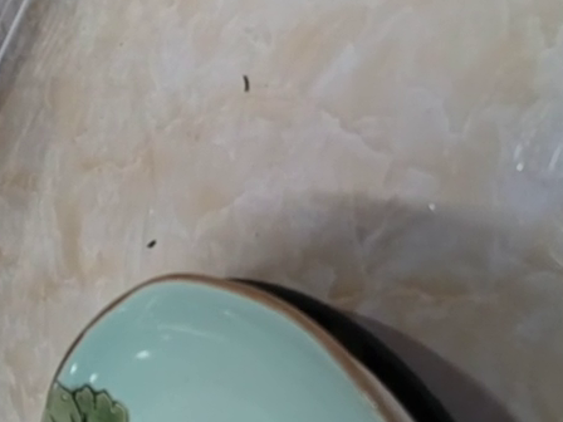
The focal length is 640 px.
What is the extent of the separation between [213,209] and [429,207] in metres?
0.098

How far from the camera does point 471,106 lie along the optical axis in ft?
0.601

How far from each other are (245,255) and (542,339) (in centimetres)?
11.5

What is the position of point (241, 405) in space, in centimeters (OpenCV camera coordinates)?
(-1.1, 5.2, 16.8)

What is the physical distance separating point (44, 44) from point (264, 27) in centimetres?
21.6

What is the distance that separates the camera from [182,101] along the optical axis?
28.2cm

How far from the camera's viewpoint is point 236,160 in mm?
250

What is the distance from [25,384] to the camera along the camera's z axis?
13.58 inches

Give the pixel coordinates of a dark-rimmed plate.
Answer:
[388,367]

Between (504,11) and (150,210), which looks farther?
(150,210)

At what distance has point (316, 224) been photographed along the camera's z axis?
21.7cm

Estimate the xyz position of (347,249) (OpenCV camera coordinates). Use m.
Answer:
(0.021, 0.012, 0.207)

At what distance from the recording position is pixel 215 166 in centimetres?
25.9

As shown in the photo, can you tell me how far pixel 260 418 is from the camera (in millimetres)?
164

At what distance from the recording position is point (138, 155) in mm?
299

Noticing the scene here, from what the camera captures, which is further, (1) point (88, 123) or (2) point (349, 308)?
(1) point (88, 123)

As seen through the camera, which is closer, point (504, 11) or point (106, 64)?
point (504, 11)

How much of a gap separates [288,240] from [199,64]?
0.100m
